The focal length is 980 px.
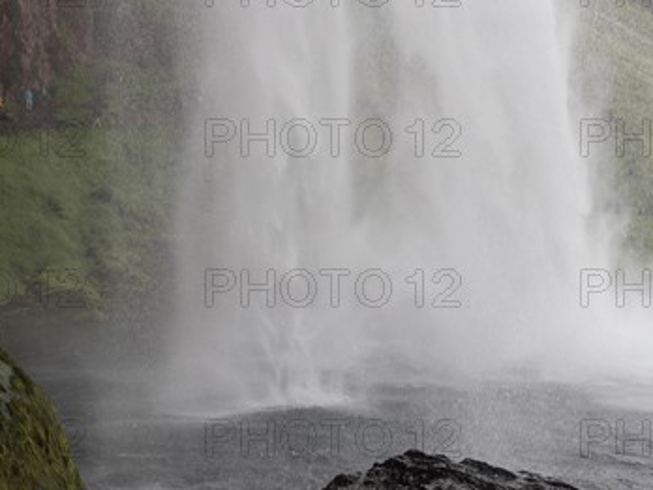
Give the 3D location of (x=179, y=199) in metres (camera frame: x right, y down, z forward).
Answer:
(-6.92, -2.13, 47.01)

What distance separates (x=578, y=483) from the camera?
15521mm

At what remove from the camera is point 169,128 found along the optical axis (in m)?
53.0

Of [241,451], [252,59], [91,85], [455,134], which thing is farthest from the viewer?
[91,85]

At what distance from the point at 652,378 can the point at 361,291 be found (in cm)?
1470

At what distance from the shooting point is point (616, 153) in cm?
7106

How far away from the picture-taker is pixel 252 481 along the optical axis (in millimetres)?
15448

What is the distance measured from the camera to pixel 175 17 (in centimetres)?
5863

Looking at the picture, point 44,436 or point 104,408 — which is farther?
point 104,408

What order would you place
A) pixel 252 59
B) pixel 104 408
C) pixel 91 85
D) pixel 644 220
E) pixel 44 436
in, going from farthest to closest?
pixel 644 220, pixel 91 85, pixel 252 59, pixel 104 408, pixel 44 436

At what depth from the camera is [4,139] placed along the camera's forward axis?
4400 centimetres

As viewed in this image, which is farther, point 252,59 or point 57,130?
point 57,130

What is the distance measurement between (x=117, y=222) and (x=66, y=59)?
43.0ft

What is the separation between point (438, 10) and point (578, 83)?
1410 inches

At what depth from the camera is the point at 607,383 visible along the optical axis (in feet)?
77.9

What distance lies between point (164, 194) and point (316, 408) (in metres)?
29.4

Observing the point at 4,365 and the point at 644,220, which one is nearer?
the point at 4,365

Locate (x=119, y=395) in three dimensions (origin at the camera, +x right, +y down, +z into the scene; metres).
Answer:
(-4.61, 3.35, 22.33)

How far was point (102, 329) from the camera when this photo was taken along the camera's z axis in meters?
32.2

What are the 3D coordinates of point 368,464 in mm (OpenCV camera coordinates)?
(693, 3573, 16051)

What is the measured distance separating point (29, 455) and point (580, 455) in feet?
33.6

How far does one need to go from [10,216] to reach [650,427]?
28009mm

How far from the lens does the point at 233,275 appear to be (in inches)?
1224
